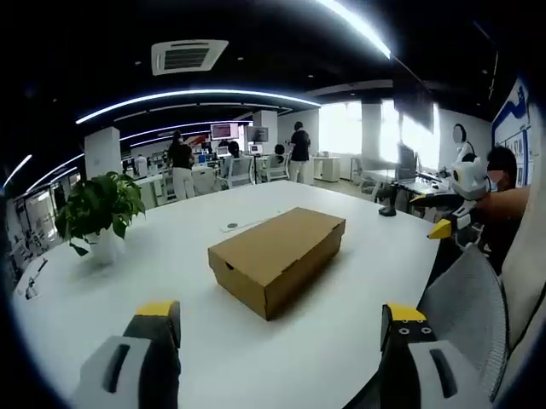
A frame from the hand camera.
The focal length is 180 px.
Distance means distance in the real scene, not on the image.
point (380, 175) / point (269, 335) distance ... 90.9 inches
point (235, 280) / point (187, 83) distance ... 167.9 inches
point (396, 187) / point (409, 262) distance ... 24.6 inches
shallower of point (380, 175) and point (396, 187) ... Point (396, 187)
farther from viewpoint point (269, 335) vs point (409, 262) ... Point (409, 262)
